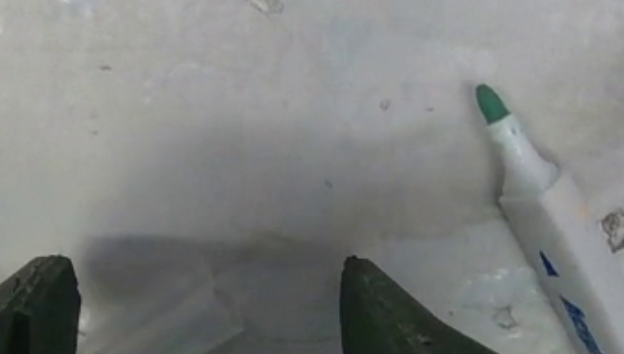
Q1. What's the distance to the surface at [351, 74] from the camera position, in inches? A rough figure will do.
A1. 6in.

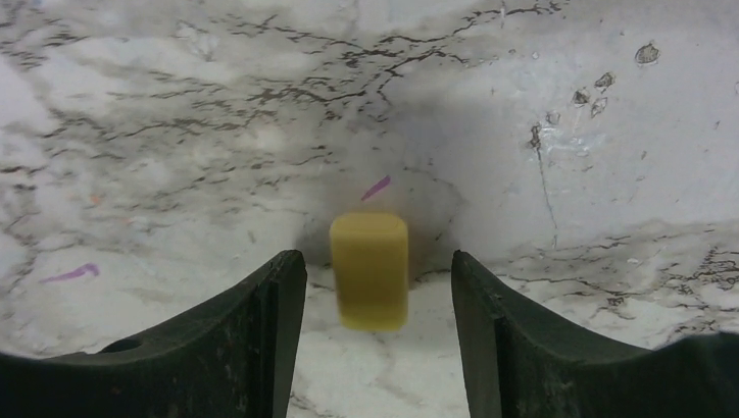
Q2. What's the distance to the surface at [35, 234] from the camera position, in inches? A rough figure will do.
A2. 6in.

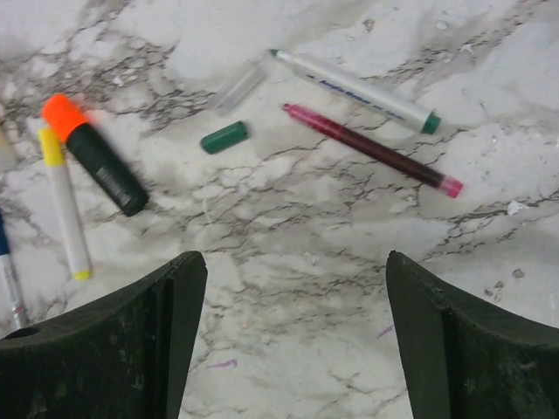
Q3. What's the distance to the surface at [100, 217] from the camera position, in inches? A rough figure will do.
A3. 12in.

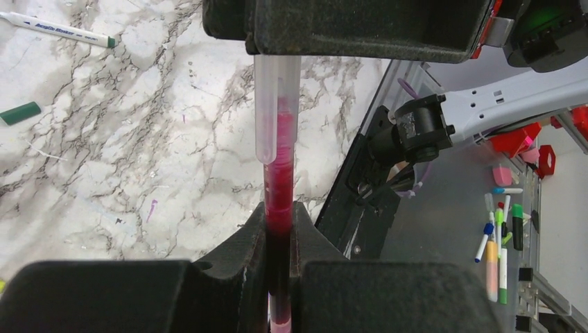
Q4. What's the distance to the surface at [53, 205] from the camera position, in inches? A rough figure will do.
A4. 12in.

